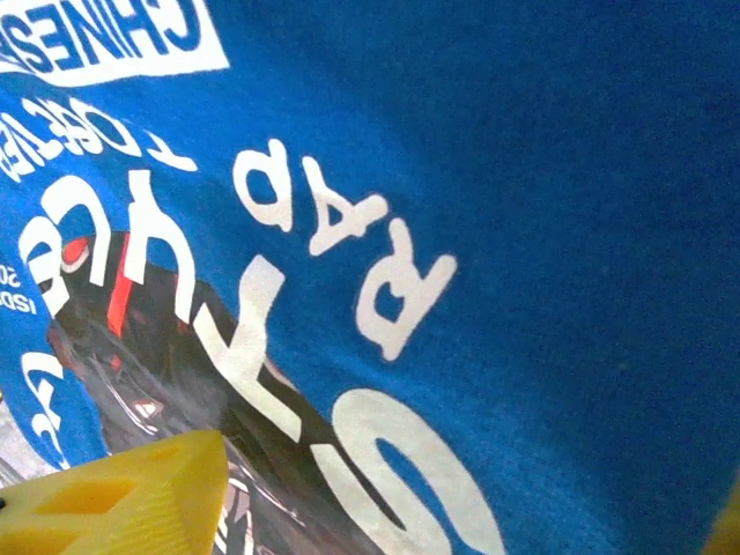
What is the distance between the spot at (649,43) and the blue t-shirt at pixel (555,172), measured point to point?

18mm.

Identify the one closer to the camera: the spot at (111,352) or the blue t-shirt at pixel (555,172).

The blue t-shirt at pixel (555,172).

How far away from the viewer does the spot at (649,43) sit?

53mm.

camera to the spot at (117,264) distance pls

115mm.

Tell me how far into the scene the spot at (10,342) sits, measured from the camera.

169mm.

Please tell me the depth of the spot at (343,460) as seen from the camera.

93mm.

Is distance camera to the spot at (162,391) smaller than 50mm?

No.

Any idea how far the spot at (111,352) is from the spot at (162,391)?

24mm.

